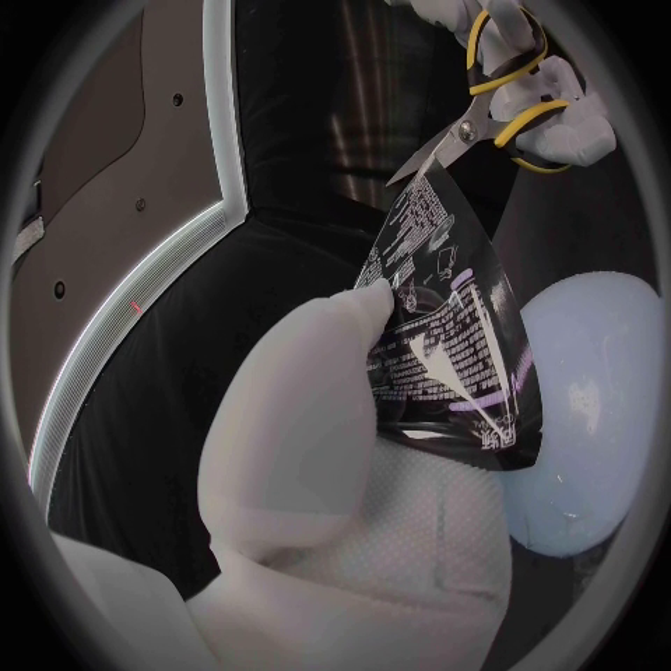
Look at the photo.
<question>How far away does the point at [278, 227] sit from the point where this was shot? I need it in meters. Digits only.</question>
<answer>1.33</answer>
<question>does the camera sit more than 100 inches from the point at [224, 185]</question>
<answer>no</answer>
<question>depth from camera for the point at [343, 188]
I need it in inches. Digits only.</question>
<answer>42</answer>
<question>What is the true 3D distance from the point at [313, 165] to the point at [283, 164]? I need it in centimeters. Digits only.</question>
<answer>23</answer>
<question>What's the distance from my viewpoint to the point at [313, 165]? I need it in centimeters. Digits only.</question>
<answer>103</answer>
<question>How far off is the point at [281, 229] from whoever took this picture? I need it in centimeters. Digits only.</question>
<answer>131</answer>
